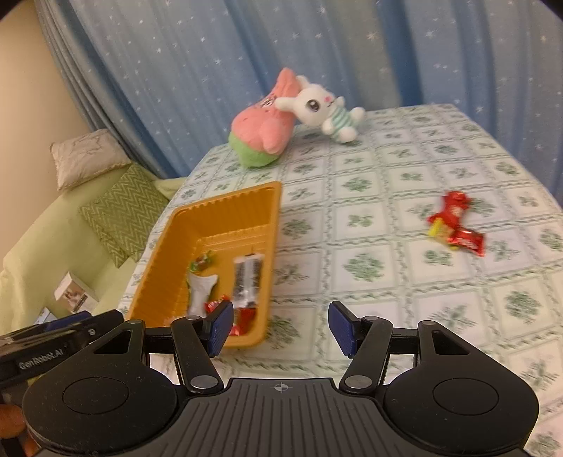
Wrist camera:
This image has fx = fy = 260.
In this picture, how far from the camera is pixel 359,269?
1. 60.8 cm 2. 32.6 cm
2
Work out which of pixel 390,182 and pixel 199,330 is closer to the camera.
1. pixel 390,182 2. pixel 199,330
2
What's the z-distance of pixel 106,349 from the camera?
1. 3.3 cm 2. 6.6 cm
2
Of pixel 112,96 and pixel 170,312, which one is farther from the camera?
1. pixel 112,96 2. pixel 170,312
1
